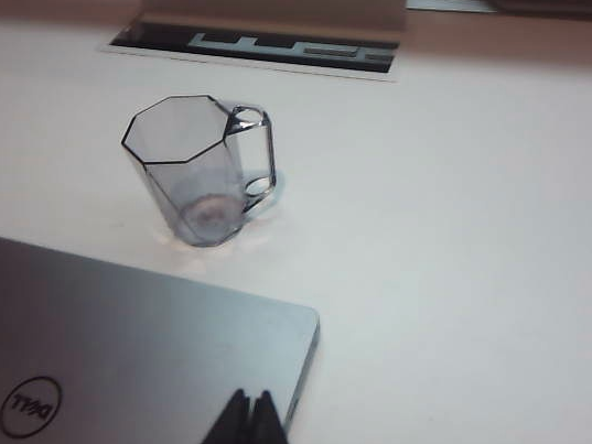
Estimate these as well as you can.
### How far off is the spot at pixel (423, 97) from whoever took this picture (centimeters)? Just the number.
52

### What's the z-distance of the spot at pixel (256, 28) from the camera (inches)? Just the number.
26

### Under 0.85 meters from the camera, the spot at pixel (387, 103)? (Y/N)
Y

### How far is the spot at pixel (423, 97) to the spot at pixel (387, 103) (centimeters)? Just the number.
4

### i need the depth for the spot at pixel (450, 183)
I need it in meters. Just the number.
0.44

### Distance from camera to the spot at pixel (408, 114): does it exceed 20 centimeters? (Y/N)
Y

